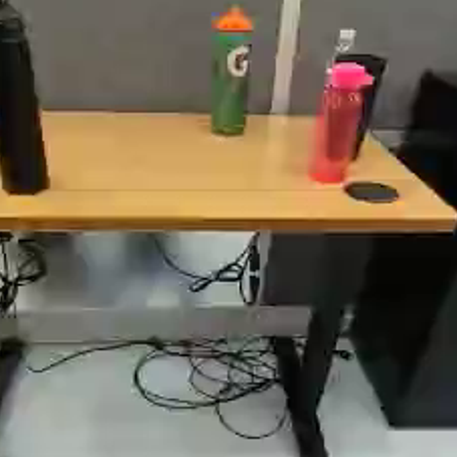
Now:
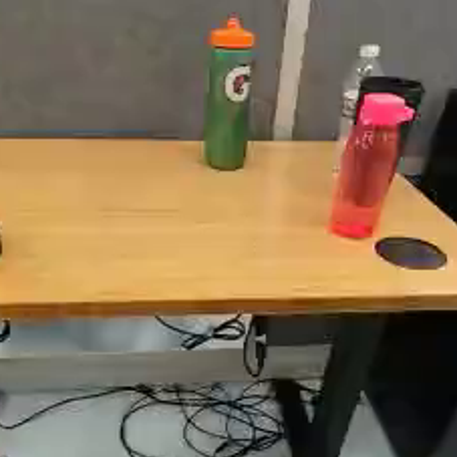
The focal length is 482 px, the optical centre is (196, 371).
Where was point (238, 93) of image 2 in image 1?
[239, 69]
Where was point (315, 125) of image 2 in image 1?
[305, 103]
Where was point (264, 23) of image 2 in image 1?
[263, 16]
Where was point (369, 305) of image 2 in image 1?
[335, 227]
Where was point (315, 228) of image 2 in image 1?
[299, 177]
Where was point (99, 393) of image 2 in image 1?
[116, 345]
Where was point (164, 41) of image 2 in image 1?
[179, 28]
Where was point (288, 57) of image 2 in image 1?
[285, 43]
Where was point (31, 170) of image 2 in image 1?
[72, 132]
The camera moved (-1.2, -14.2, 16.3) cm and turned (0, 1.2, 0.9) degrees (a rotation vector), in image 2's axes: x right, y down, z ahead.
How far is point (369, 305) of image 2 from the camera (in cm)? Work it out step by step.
In image 1: (335, 227)
Lens distortion: small
Corrected for the turn = (335, 227) rotated by (0, -1.2, -0.9) degrees = (322, 226)
Shift in y = 226 - 305 = -79 px
Pixels from centre = 226 - 371 = -145 px
Depth = (focal length * move down - pixels from centre * move ahead) / shift = (482 * (-14.2) - (-145) * 16.3) / (-79) = (-6844.4 - (-2363.5)) / (-79) = -4480.9 / (-79) = 56.7 cm
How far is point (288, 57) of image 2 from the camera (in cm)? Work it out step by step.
In image 1: (285, 43)
Lens distortion: small
Corrected for the turn = (285, 43) rotated by (0, -1.2, -0.9) degrees = (269, 43)
Shift in x = 269 - 288 = -19 px
Pixels from centre = 269 - 196 = 73 px
Depth = (focal length * move right - pixels from centre * move ahead) / shift = (482 * (-1.2) - 73 * 16.3) / (-19) = (-578.4 - 1189.9) / (-19) = -1768.3 / (-19) = 93.1 cm
